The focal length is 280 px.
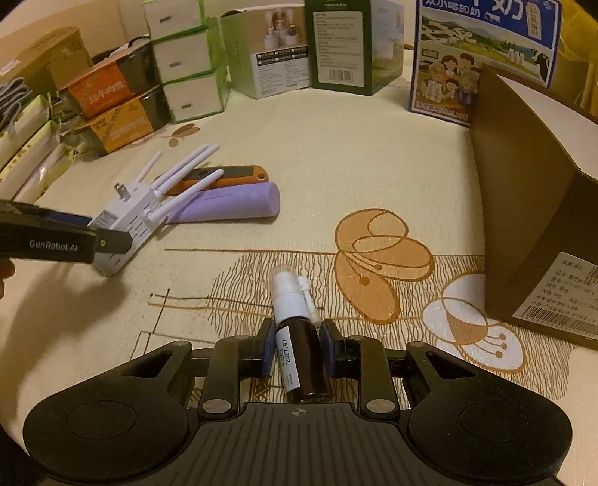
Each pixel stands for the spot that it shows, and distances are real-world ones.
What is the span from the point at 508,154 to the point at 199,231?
0.268 m

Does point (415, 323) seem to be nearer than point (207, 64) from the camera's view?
Yes

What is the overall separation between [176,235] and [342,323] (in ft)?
0.539

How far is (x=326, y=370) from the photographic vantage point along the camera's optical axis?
10.8cm

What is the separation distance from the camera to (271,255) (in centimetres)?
21.0

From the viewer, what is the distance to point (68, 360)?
156mm

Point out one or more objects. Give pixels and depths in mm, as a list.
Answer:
- blue milk carton (482,56): 256 mm
- brown cardboard box (531,209): 116 mm
- cream cloth (336,157): 297 mm

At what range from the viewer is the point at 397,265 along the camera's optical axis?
195 mm

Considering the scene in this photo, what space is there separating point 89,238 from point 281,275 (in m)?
0.128

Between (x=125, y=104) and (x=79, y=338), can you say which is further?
(x=125, y=104)

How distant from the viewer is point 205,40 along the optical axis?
12.87 inches

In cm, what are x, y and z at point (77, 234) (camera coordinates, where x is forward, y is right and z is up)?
(13.0, -13.3, 1.5)

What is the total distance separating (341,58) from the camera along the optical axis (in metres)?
0.410

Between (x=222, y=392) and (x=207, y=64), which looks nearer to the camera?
(x=222, y=392)

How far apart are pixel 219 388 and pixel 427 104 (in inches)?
18.37

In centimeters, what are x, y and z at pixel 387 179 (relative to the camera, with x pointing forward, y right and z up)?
(26.5, 9.0, 8.1)

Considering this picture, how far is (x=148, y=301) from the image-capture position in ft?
0.621

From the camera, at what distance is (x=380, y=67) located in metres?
0.427
